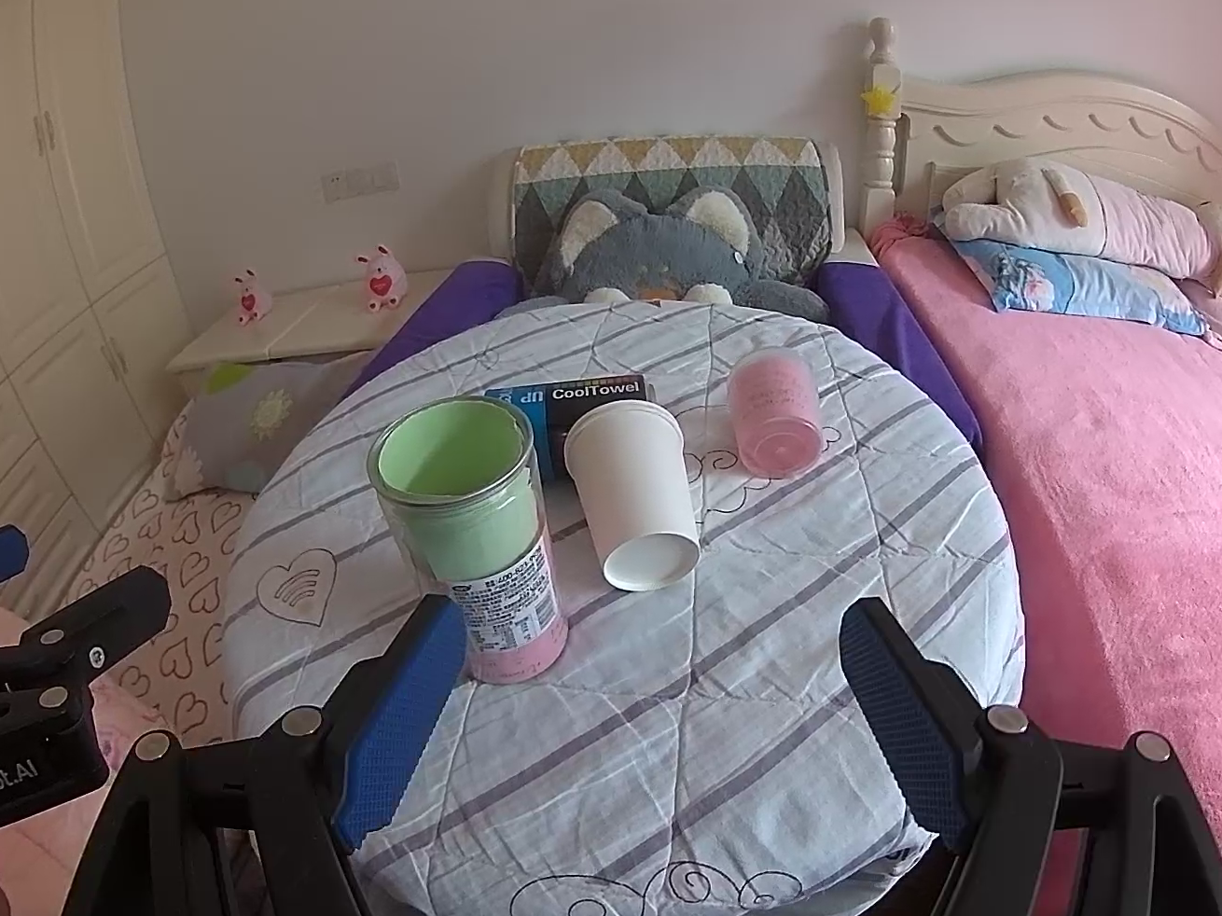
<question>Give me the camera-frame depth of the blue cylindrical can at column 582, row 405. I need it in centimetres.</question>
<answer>The depth is 36.3 centimetres.</answer>
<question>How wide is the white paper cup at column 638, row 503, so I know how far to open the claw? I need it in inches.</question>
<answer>About 2.4 inches across.</answer>
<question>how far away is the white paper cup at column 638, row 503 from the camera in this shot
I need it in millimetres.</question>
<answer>The camera is 300 millimetres from the white paper cup at column 638, row 503.</answer>
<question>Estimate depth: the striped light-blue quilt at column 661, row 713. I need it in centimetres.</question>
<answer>Roughly 25.4 centimetres.</answer>
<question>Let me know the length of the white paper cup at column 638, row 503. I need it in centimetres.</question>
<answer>My estimate is 11.0 centimetres.</answer>
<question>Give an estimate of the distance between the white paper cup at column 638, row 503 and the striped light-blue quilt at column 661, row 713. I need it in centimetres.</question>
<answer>approx 10.8 centimetres</answer>
